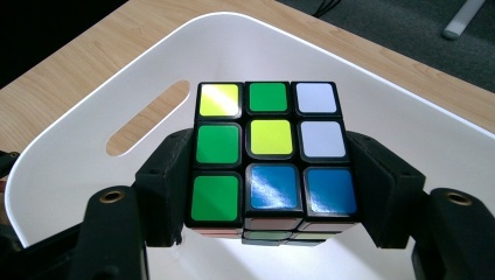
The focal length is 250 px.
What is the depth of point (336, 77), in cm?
16.0
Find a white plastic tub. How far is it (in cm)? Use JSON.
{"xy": [374, 88], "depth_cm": 14.7}
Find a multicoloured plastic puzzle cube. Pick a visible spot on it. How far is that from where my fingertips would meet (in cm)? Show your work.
Where the fingertips would meet: pixel (267, 154), depth ≈ 11.2 cm
Multicoloured plastic puzzle cube: pixel (271, 154), depth ≈ 9.0 cm
Forward = object depth − fingertip depth = 9.0 − 11.2 = -2.2 cm
Right of the fingertips ≈ 0.0 cm
Down from the fingertips ≈ -0.1 cm
Distance = √(forward² + right² + down²) = √((-2.2)² + 0.0² + (-0.1)²) = 2.2 cm
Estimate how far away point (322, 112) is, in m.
0.10
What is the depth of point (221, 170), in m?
0.09
